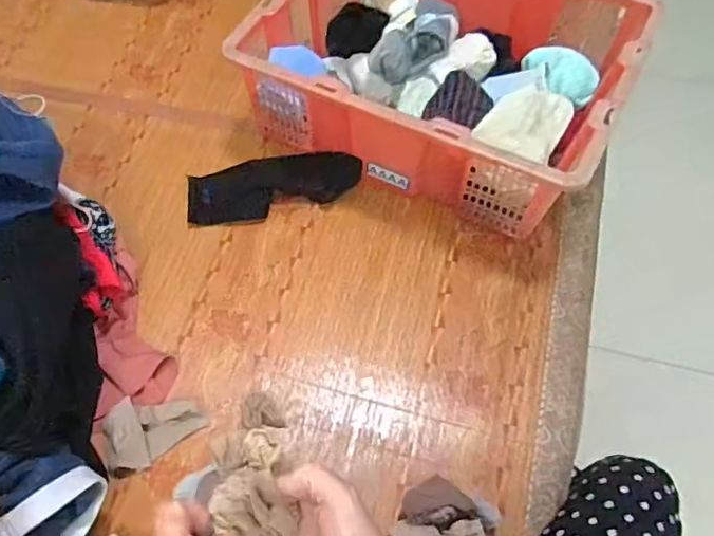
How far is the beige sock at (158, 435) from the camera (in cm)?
67.9
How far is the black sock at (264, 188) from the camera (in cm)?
82.8
